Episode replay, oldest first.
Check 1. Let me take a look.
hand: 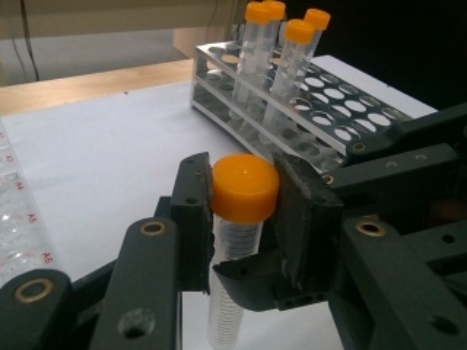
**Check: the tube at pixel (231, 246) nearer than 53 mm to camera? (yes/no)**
no

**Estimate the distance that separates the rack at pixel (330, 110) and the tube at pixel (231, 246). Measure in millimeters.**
approx. 200 mm

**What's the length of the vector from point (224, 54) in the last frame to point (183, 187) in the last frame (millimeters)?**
approx. 270 mm

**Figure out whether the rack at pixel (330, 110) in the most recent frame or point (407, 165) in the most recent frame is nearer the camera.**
point (407, 165) in the most recent frame

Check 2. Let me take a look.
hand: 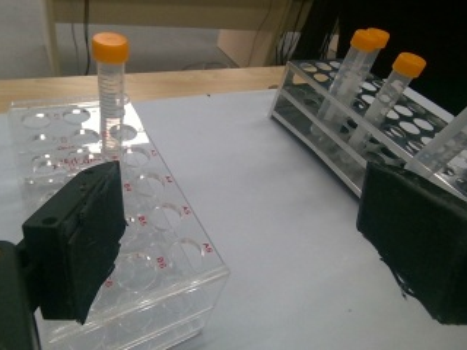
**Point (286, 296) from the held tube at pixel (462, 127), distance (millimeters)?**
approx. 149 mm

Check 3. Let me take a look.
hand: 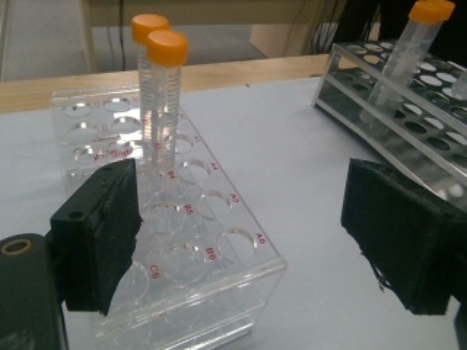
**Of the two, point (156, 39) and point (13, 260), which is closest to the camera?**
point (13, 260)

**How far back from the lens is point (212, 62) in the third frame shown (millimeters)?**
approx. 1955 mm

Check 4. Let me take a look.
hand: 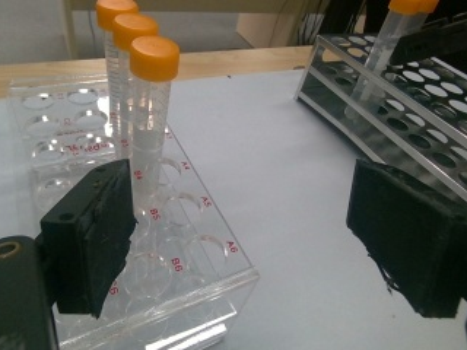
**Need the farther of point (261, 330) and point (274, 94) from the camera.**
point (274, 94)

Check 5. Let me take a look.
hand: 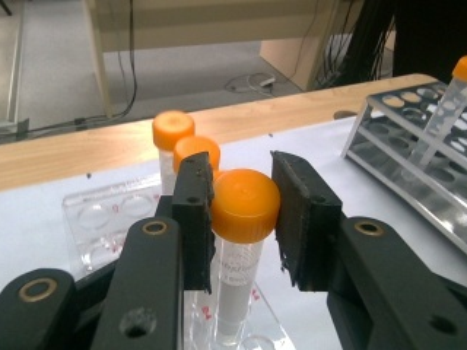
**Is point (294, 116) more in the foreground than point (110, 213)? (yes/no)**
no

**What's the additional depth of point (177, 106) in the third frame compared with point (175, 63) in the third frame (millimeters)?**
approx. 25 mm

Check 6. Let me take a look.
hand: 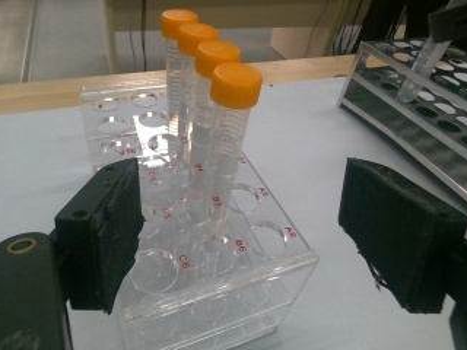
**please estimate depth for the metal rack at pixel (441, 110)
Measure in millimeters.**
approx. 299 mm

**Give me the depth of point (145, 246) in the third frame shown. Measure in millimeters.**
approx. 128 mm

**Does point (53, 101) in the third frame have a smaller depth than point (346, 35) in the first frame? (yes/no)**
yes

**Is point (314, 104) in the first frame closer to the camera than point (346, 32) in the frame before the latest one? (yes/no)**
yes

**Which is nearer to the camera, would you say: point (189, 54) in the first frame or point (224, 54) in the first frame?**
point (224, 54) in the first frame

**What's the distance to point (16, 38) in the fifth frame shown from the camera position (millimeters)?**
approx. 2141 mm

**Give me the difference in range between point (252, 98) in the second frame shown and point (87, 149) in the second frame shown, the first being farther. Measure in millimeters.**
approx. 241 mm

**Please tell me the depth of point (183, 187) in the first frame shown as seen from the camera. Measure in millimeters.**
approx. 82 mm

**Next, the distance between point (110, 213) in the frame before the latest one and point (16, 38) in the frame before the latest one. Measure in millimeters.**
approx. 2664 mm

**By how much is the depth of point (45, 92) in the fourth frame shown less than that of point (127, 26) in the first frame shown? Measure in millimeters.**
1257 mm

